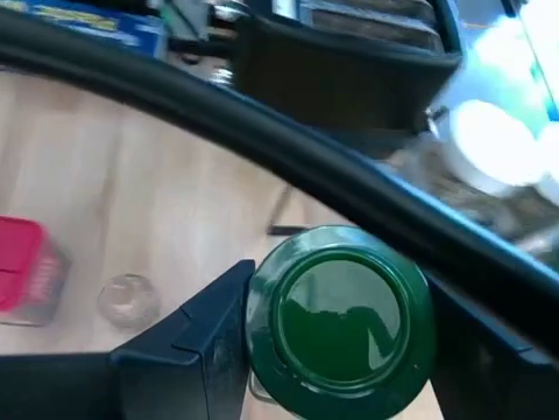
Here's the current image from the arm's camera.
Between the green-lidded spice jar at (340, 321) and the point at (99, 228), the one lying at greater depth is the point at (99, 228).
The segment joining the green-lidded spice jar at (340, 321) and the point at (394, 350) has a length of 0.5 inches.
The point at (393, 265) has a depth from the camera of 3.2 inches.
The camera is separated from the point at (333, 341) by 3.1 inches.
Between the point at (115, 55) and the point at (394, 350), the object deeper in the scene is the point at (394, 350).
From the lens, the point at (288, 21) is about 12.6 inches away.
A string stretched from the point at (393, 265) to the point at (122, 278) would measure 10.8 inches.
